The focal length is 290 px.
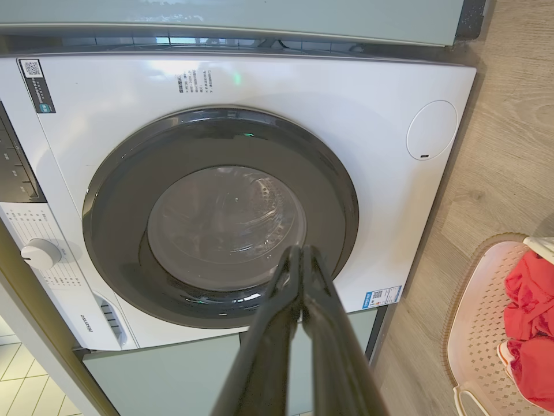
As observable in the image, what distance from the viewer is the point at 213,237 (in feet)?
1.94

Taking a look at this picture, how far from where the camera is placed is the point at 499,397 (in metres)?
0.40

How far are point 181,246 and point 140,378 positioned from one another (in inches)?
17.24

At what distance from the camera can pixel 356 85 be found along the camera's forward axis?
467 millimetres

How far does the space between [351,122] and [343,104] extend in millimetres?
35

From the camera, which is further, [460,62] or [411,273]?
[411,273]

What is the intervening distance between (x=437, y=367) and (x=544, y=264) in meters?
0.50

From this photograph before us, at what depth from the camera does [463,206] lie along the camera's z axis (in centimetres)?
57.3

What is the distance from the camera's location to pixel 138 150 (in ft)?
1.40

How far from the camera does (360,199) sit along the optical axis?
0.58 metres

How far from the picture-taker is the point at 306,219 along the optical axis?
1.871 feet

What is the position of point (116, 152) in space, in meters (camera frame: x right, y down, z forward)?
(-0.236, -0.081, 0.433)

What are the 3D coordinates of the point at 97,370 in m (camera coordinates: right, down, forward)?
(-0.441, 0.399, 0.715)

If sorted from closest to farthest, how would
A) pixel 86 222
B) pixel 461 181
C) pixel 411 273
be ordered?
pixel 86 222
pixel 461 181
pixel 411 273

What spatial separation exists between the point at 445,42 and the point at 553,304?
0.44 meters

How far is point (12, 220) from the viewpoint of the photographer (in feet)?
1.61

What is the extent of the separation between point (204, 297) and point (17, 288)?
33.6 centimetres

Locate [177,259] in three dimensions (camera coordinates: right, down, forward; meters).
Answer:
(-0.202, 0.104, 0.593)

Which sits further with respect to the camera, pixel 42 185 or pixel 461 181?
pixel 461 181

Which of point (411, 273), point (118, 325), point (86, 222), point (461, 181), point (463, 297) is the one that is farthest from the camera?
point (411, 273)

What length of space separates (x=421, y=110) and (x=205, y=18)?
1.288ft

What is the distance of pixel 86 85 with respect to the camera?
41.0 cm

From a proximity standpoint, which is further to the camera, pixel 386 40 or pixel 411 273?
pixel 411 273
